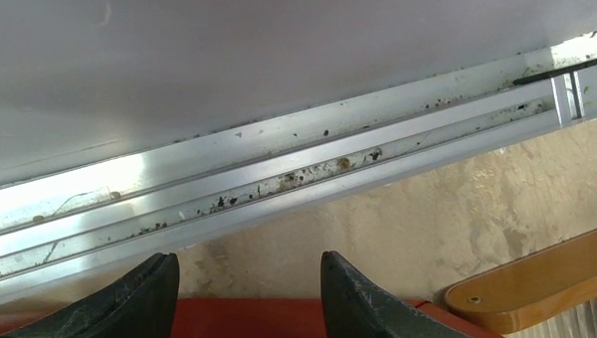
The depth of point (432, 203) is 22.4 cm.
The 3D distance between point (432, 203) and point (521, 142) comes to 6.5 cm.
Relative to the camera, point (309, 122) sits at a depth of 24.5 cm.
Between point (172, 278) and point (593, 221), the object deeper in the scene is point (593, 221).
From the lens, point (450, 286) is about 22.7 cm away.
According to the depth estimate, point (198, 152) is 22.6 cm from the camera.
